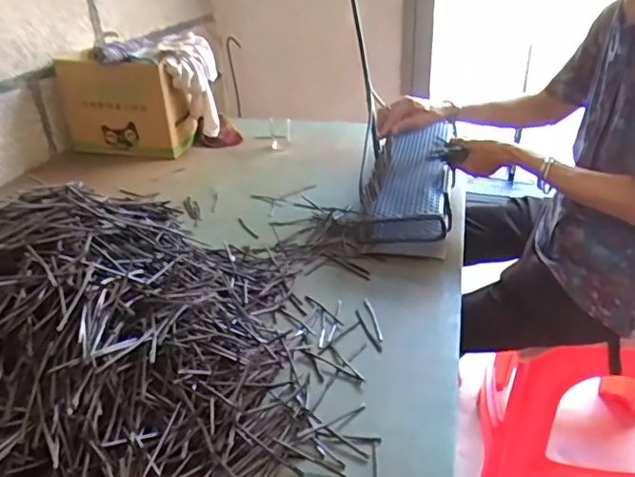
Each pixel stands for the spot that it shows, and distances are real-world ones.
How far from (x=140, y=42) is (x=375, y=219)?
0.87 meters

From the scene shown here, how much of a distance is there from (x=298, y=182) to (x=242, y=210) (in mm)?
303

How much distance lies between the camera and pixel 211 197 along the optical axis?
123.7 cm

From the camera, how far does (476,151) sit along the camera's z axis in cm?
101.8

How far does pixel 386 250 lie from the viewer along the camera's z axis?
0.95m

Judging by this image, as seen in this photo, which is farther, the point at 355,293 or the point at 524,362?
the point at 524,362

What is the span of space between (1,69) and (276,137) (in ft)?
2.26

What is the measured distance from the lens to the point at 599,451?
139.0 centimetres

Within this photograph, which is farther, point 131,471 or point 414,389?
point 414,389

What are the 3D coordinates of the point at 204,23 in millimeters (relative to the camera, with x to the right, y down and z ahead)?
(-475, -902, 2284)

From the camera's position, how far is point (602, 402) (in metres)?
1.47

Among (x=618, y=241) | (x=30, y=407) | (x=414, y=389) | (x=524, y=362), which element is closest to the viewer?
(x=30, y=407)

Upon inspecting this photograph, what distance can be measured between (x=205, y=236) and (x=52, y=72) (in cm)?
73.4

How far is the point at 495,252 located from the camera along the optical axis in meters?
1.27

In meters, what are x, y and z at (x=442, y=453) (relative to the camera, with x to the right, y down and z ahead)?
(0.137, 0.236, 0.597)

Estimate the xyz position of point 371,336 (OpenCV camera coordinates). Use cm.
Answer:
(7.7, 13.9, 77.1)

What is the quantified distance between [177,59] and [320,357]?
934 millimetres

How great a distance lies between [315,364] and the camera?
0.72m

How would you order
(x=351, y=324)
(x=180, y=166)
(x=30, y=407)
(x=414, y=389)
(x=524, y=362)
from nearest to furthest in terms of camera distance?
(x=30, y=407) → (x=414, y=389) → (x=351, y=324) → (x=524, y=362) → (x=180, y=166)

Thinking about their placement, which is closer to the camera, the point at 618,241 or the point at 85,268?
the point at 85,268

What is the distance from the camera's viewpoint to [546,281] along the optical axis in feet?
3.14

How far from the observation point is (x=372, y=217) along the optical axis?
0.94 metres

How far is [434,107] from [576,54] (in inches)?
11.00
